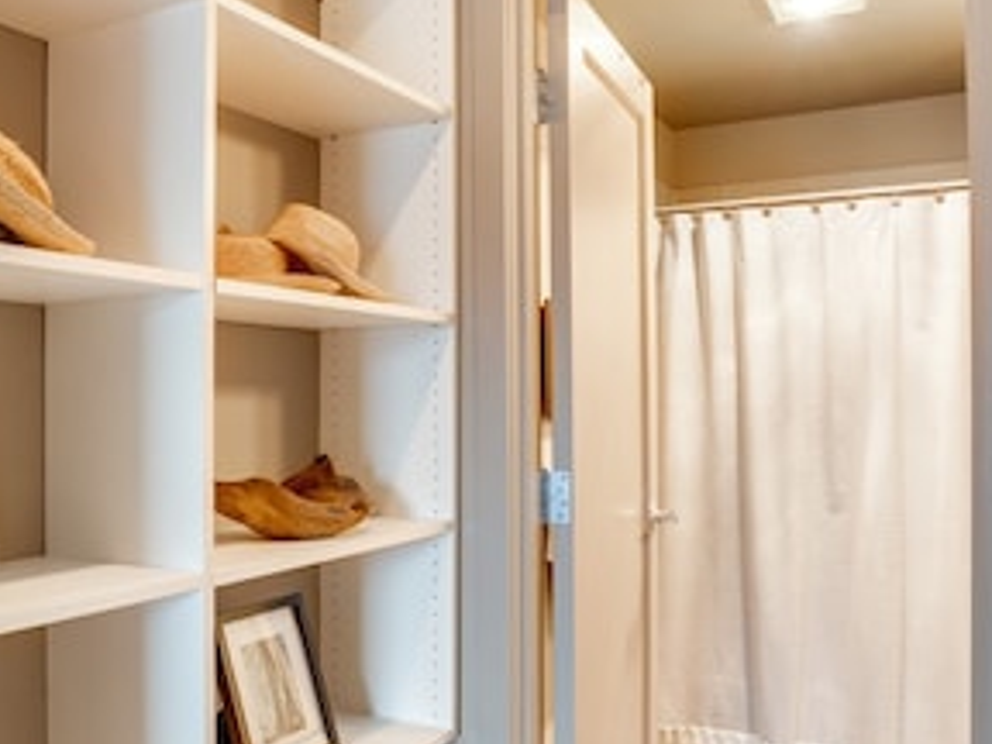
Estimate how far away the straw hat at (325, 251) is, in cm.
156.3
